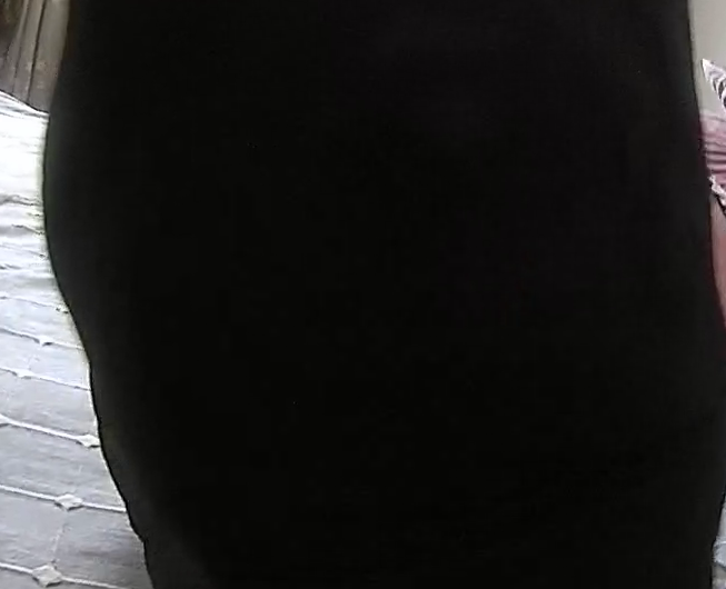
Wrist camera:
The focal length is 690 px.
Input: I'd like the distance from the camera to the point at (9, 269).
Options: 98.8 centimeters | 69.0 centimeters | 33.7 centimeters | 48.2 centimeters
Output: 69.0 centimeters
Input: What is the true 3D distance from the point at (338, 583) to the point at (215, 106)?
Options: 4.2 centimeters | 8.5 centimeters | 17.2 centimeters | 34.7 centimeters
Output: 4.2 centimeters
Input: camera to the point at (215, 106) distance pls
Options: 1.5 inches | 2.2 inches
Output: 2.2 inches
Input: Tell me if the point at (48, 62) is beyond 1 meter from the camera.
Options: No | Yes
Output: Yes
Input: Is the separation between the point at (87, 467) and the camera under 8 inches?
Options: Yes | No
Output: No
